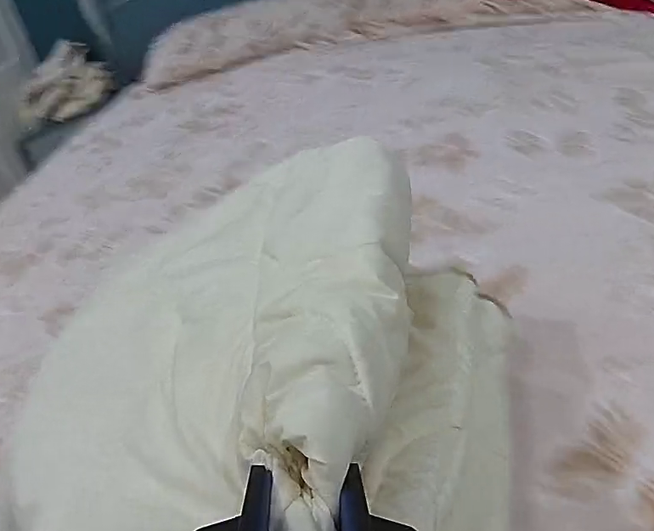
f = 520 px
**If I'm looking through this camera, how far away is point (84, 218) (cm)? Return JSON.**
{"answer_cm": 75.2}

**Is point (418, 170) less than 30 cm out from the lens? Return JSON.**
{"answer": false}

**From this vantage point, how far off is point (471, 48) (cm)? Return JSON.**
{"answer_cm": 106.9}

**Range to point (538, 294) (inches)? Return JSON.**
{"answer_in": 14.7}

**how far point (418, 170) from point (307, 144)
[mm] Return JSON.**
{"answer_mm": 212}

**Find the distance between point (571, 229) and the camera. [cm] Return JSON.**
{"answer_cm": 43.6}

